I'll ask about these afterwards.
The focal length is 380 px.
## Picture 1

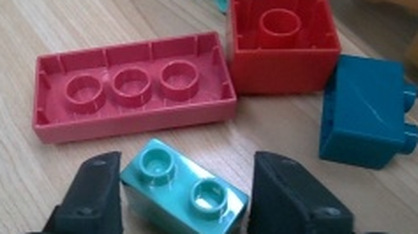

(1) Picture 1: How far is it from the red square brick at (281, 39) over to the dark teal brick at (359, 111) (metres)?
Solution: 0.03 m
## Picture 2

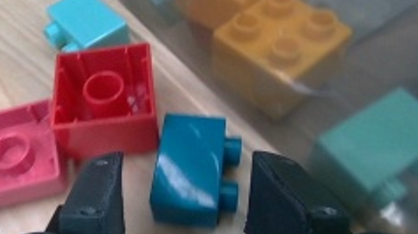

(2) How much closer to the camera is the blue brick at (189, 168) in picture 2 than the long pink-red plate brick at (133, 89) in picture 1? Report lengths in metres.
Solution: 0.02 m
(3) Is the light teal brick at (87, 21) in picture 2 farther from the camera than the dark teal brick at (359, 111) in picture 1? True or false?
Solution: true
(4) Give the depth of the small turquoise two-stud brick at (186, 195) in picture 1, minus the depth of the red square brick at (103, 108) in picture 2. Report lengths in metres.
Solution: -0.04 m
